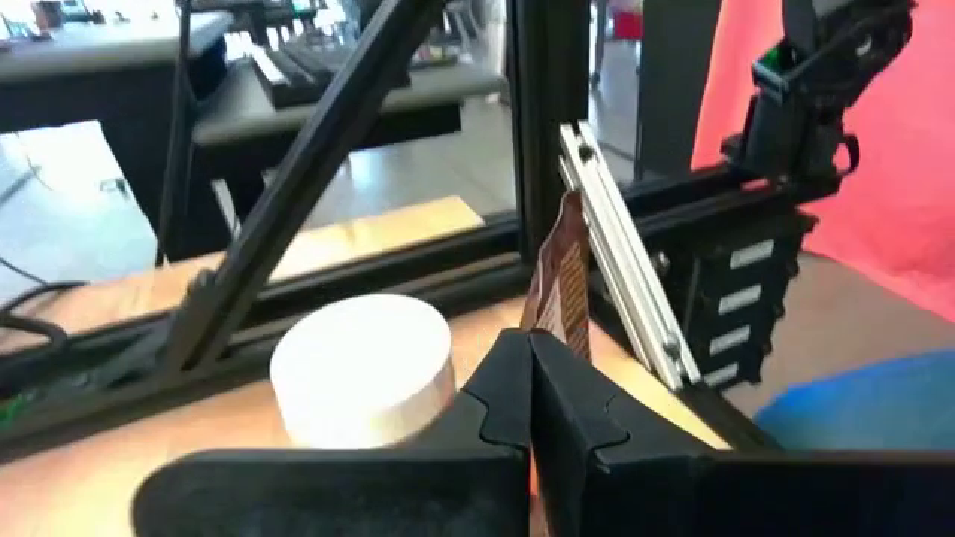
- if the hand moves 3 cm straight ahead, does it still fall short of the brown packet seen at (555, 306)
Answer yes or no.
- no
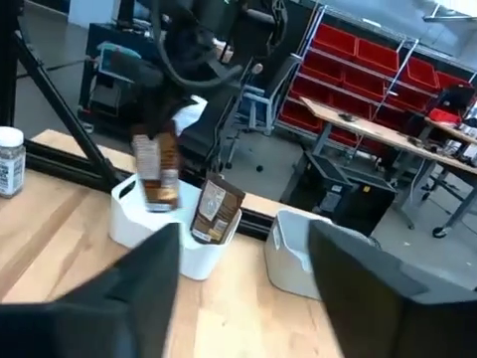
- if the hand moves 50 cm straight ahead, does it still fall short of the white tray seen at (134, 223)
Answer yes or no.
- no
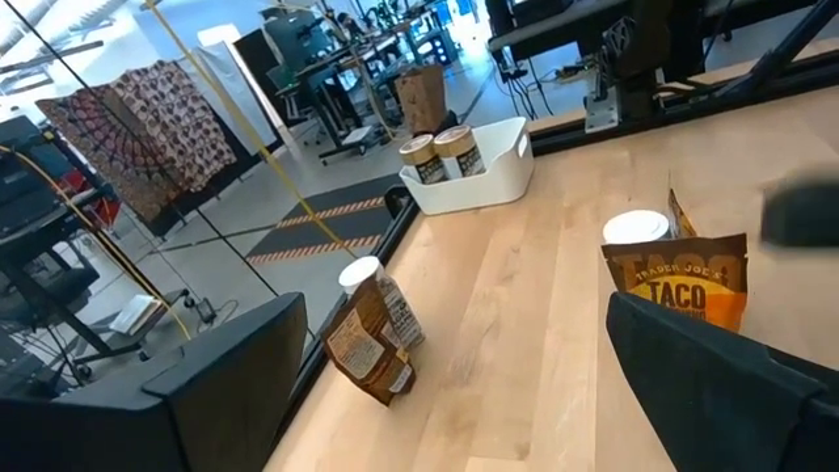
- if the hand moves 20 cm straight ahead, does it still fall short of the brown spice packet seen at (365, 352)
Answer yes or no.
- yes
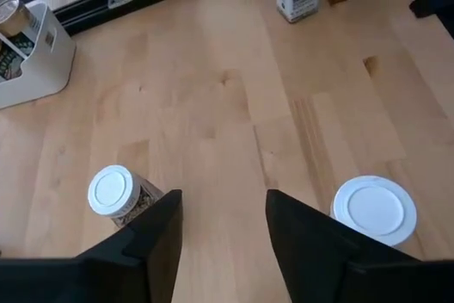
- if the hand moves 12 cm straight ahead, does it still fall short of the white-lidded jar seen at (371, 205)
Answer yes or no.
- no
